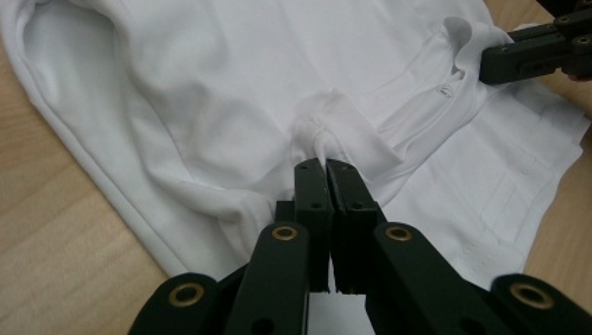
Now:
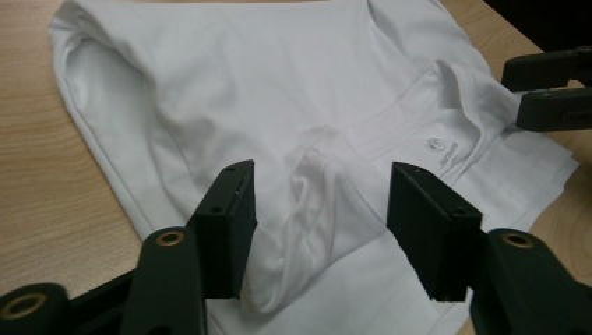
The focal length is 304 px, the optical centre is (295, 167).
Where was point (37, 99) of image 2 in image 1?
out of view
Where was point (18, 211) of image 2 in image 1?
out of view
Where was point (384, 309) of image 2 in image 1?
hidden
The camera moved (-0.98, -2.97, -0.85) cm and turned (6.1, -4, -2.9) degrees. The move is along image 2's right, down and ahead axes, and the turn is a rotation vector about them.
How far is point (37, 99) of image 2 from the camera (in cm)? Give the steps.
Same point in image 1: out of view, so can't triangulate
Depth by eye ≈ 12.3 cm
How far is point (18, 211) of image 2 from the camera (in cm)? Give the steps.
Same point in image 1: out of view, so can't triangulate
Depth by eye ≈ 10.1 cm
